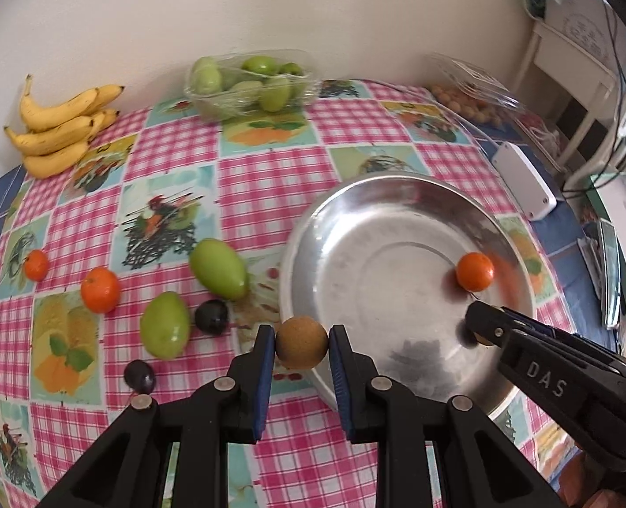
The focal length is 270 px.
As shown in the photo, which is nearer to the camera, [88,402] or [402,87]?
[88,402]

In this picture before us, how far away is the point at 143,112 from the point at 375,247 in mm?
425

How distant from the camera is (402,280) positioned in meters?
0.23

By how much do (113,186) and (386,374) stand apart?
35.3cm

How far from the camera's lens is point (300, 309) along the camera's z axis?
0.611 feet

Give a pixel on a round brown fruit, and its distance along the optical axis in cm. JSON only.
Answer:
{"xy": [301, 342], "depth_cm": 11.1}

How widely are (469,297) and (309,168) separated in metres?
0.21

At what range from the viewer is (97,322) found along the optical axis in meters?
0.18

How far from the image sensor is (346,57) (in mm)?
379

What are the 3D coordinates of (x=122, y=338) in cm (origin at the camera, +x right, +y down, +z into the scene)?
(-16.1, 7.1, 18.0)

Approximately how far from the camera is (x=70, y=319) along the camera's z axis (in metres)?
0.18

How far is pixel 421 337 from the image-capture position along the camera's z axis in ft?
0.67

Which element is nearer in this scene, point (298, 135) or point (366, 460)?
point (366, 460)

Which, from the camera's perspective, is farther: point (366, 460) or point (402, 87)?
point (402, 87)

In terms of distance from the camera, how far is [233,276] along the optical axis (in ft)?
0.61

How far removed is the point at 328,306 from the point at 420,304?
0.08m

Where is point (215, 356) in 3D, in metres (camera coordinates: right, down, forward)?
(-0.073, 0.077, 0.184)

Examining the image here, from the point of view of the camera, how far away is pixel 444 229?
0.25 meters
